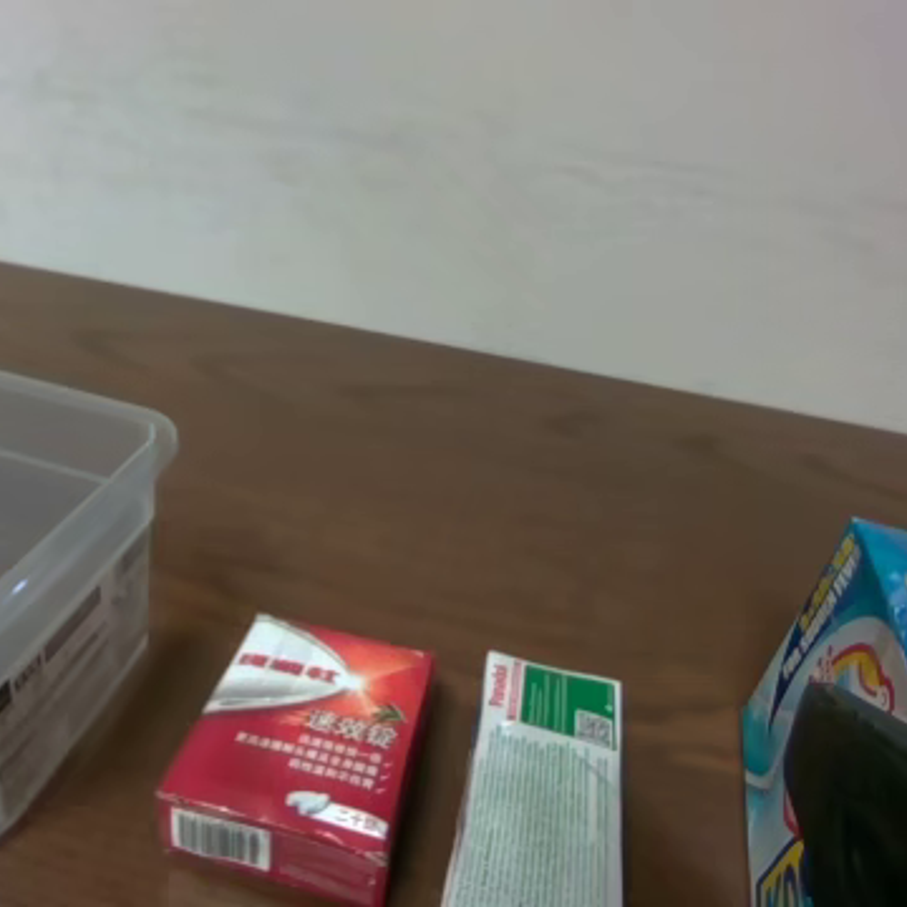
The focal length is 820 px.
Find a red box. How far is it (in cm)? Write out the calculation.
Location: (285, 777)
Endpoints: (192, 732), (403, 781)
Apparent size = sqrt((403 - 192)^2 + (781 - 732)^2) = 217 px
Physical size: about 6.9 cm
Distance from the camera = focal length * physical size / apparent size = 820 * 6.9 / 217 = 26.1 cm
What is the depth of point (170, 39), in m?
0.55
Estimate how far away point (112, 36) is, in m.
0.56
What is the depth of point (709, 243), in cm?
54.3
